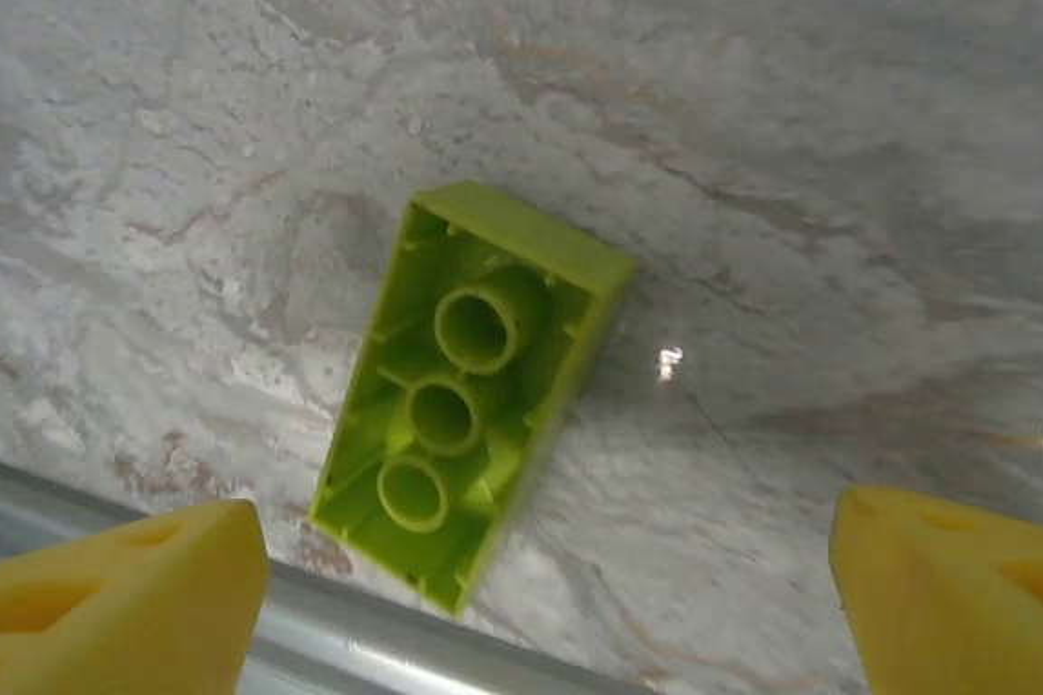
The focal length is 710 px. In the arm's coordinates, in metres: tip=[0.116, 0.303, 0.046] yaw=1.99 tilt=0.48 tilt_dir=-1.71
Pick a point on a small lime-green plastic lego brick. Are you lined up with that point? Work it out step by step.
Small lime-green plastic lego brick: at (474, 386)
Where the gripper would land: (623, 429)
Offset right in the picture ≈ -0.017 m
Offset up in the picture ≈ 0.013 m
Picture right, in the arm's axes = (cos(yaw), sin(yaw)) = (cos(1.99), sin(1.99)) = (-0.407, 0.913)
Picture up, in the arm's axes = (-sin(yaw), cos(yaw)) = (-0.913, -0.407)
Move = offset right × picture right + offset up × picture up = -0.017 × (-0.407, 0.913) + 0.013 × (-0.913, -0.407) = (-0.005, -0.021) m
Target = tip + move = (0.116, 0.303) + (-0.005, -0.021) = (0.111, 0.282) m
Distance to move = √((-0.005)² + (-0.021)²) = 0.022 m
Lined up (within 0.02 m)? 0.022 ≥ 0.02, so no
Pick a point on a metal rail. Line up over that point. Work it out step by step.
Metal rail: at (346, 632)
Where the gripper would land: (623, 429)
Offset right in the picture ≈ -0.067 m
Offset up in the picture ≈ -0.061 m
Picture right, in the arm's axes = (cos(yaw), sin(yaw)) = (cos(1.99), sin(1.99)) = (-0.407, 0.913)
Picture up, in the arm's axes = (-sin(yaw), cos(yaw)) = (-0.913, -0.407)
Move = offset right × picture right + offset up × picture up = -0.067 × (-0.407, 0.913) + (-0.061) × (-0.913, -0.407) = (0.083, -0.036) m
Target = tip + move = (0.116, 0.303) + (0.083, -0.036) = (0.199, 0.267) m
Distance to move = √(0.083² + (-0.036)²) = 0.090 m
Lined up already (within 0.02 m)? 0.090 ≥ 0.02, so no
